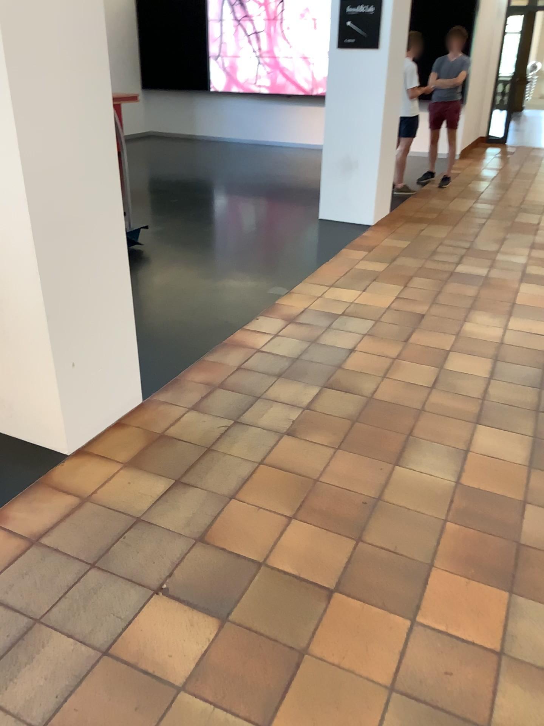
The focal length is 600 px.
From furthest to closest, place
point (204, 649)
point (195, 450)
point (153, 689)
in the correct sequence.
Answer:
point (195, 450) → point (204, 649) → point (153, 689)

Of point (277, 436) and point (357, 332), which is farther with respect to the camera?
point (357, 332)

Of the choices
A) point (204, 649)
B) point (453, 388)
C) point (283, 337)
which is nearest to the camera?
point (204, 649)

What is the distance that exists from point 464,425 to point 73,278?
184cm

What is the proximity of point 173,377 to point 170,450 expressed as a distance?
67 centimetres

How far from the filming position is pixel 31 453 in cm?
255

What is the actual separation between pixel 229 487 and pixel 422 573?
2.58 feet

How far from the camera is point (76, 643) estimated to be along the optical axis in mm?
1724

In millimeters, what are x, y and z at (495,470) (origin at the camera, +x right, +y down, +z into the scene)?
(930, 478, 2498)

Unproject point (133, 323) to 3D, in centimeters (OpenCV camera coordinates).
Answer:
(-84, -19, 368)

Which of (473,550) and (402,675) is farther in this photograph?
(473,550)

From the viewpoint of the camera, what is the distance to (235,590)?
6.28 ft

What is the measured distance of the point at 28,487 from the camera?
7.68 feet

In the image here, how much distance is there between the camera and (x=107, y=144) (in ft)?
7.87

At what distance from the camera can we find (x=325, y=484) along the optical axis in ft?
7.86

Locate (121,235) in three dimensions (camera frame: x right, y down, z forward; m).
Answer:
(-0.64, -0.52, 2.60)

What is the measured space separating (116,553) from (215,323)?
2000 millimetres

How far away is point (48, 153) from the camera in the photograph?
83.8 inches

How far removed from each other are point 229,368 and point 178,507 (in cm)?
114

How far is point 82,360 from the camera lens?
2.52 metres

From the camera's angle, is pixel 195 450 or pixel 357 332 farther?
pixel 357 332

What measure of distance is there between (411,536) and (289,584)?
0.49 metres

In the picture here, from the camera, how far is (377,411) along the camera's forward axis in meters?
2.90
